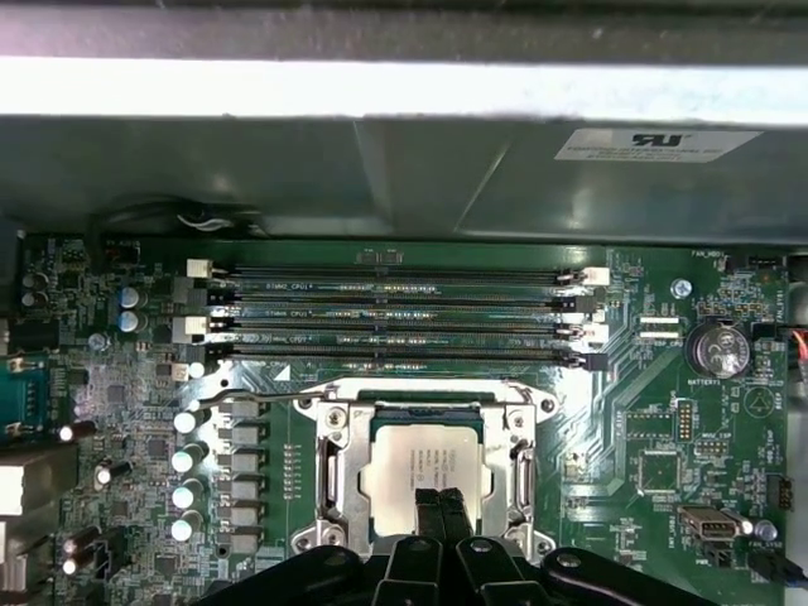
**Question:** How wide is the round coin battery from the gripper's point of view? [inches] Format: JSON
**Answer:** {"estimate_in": 0.9}

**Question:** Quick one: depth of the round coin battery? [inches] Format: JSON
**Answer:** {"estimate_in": 7.5}

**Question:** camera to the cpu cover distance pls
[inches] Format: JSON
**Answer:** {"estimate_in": 7.5}

